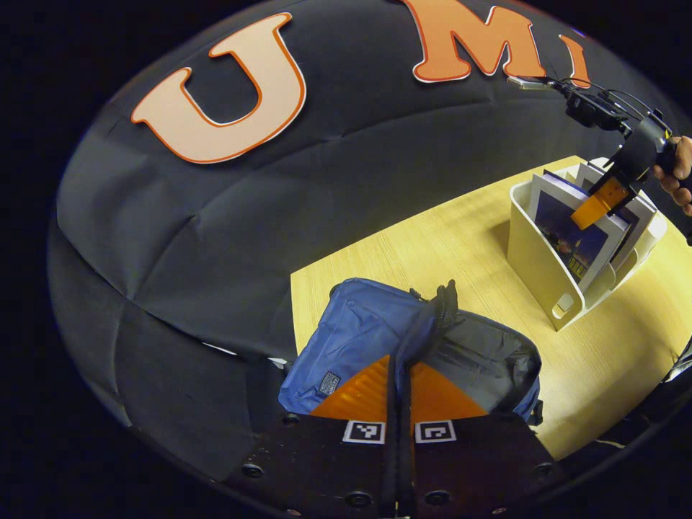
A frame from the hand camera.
the spot at 297,323 z distance from camera: 0.56m
the spot at 295,321 z distance from camera: 0.57m
line length the spot at 562,282 to the spot at 534,324: 0.13m
range the spot at 295,321 to the spot at 453,398: 0.53m
direct distance the spot at 279,374–the spot at 378,310: 0.51m
measured depth of the spot at 534,324: 0.30m
